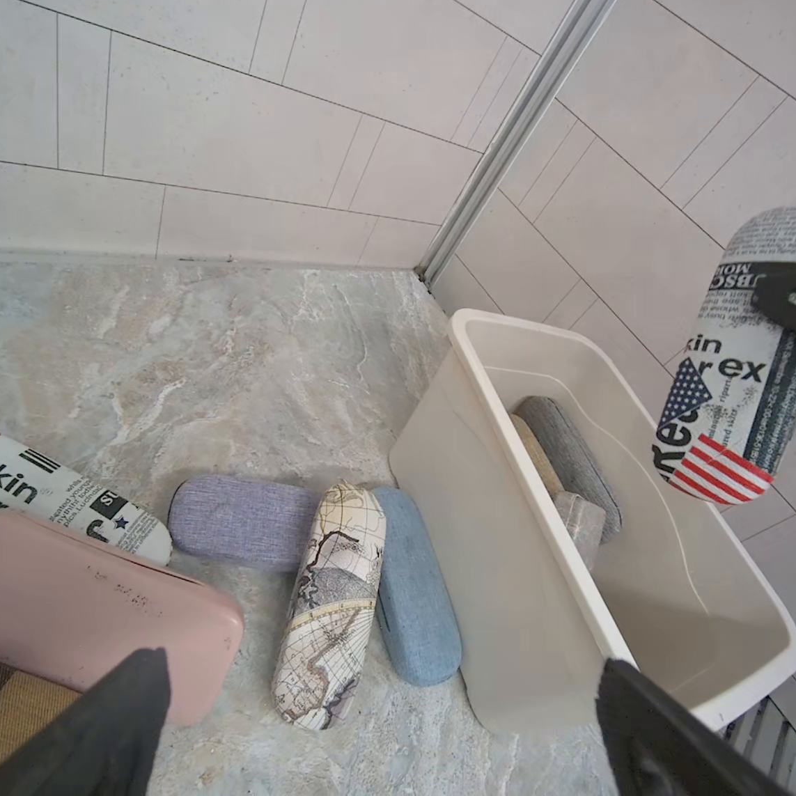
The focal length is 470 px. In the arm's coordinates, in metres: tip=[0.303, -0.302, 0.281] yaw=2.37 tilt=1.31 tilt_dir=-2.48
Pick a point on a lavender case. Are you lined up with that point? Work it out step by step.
Lavender case: pixel (243, 526)
Where the gripper would land if lowered vertically: below the image
Error right in the image ≈ -0.003 m
Error up in the image ≈ 0.163 m
Image right, in the arm's axes = (cos(yaw), sin(yaw)) = (cos(2.37), sin(2.37)) = (-0.717, 0.697)
Image up, in the arm's axes = (-sin(yaw), cos(yaw)) = (-0.697, -0.717)
Move = error right × image right + error up × image up = -0.003 × (-0.717, 0.697) + 0.163 × (-0.697, -0.717) = (-0.111, -0.119) m
New position = tip + move = (0.303, -0.302) + (-0.111, -0.119) = (0.192, -0.421) m
Length of the move = √((-0.111)² + (-0.119)²) = 0.163 m
Lined up (within 0.02 m)? 0.163 ≥ 0.02, so no
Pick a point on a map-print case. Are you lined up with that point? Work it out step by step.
Map-print case: pixel (331, 596)
Where the gripper would land if lowered vertically: below the image
Error right in the image ≈ 0.068 m
Error up in the image ≈ 0.119 m
Image right, in the arm's axes = (cos(yaw), sin(yaw)) = (cos(2.37), sin(2.37)) = (-0.717, 0.697)
Image up, in the arm's axes = (-sin(yaw), cos(yaw)) = (-0.697, -0.717)
Move = error right × image right + error up × image up = 0.068 × (-0.717, 0.697) + 0.119 × (-0.697, -0.717) = (-0.132, -0.038) m
New position = tip + move = (0.303, -0.302) + (-0.132, -0.038) = (0.171, -0.340) m
Length of the move = √((-0.132)² + (-0.038)²) = 0.137 m
Lined up (within 0.02 m)? 0.137 ≥ 0.02, so no
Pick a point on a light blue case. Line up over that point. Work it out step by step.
Light blue case: pixel (417, 584)
Where the gripper would land if lowered vertically: below the image
Error right in the image ≈ 0.147 m
Error up in the image ≈ 0.150 m
Image right, in the arm's axes = (cos(yaw), sin(yaw)) = (cos(2.37), sin(2.37)) = (-0.717, 0.697)
Image up, in the arm's axes = (-sin(yaw), cos(yaw)) = (-0.697, -0.717)
Move = error right × image right + error up × image up = 0.147 × (-0.717, 0.697) + 0.150 × (-0.697, -0.717) = (-0.210, -0.005) m
New position = tip + move = (0.303, -0.302) + (-0.210, -0.005) = (0.093, -0.307) m
Length of the move = √((-0.210)² + (-0.005)²) = 0.210 m
Lined up before moving (within 0.02 m)? 0.210 ≥ 0.02, so no
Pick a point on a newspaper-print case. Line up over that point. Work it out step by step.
Newspaper-print case: pixel (30, 496)
Where the gripper would land if lowered vertically: below the image
Error right in the image ≈ -0.138 m
Error up in the image ≈ 0.142 m
Image right, in the arm's axes = (cos(yaw), sin(yaw)) = (cos(2.37), sin(2.37)) = (-0.717, 0.697)
Image up, in the arm's axes = (-sin(yaw), cos(yaw)) = (-0.697, -0.717)
Move = error right × image right + error up × image up = -0.138 × (-0.717, 0.697) + 0.142 × (-0.697, -0.717) = (0.000, -0.198) m
New position = tip + move = (0.303, -0.302) + (0.000, -0.198) = (0.303, -0.500) m
Length of the move = √(0.000² + (-0.198)²) = 0.198 m
Lined up before moving (within 0.02 m)? 0.198 ≥ 0.02, so no
